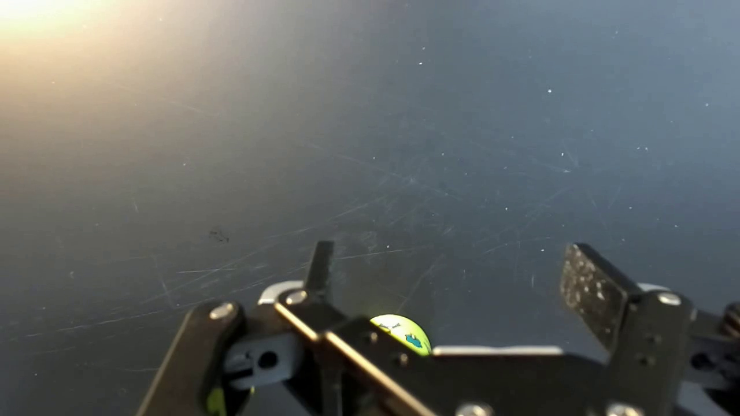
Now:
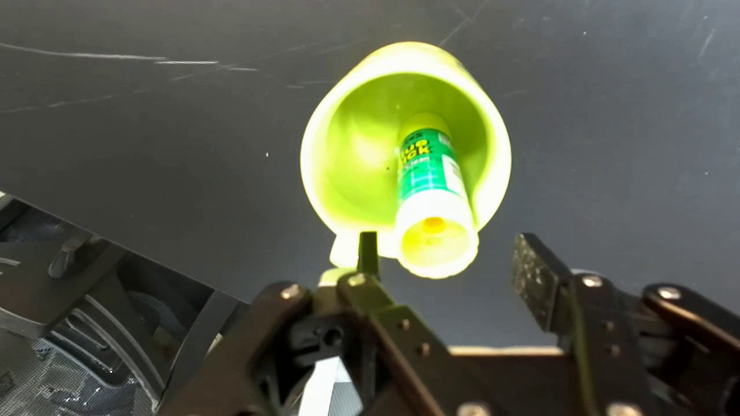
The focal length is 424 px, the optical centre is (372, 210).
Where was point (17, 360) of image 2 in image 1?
out of view
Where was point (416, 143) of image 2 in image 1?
hidden
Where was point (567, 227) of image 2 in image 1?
hidden
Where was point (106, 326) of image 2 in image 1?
out of view
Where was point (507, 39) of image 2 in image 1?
[430, 302]
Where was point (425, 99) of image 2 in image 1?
hidden
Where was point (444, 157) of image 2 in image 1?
hidden
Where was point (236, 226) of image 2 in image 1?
out of view
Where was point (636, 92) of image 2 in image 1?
[508, 311]
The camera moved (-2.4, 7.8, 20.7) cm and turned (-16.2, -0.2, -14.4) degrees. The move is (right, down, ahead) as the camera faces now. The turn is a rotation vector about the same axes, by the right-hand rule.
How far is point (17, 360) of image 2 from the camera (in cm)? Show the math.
In image 1: out of view, so can't triangulate
Depth: about 48.4 cm
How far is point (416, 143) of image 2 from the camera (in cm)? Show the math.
In image 1: hidden, so can't triangulate
Depth: about 20.6 cm
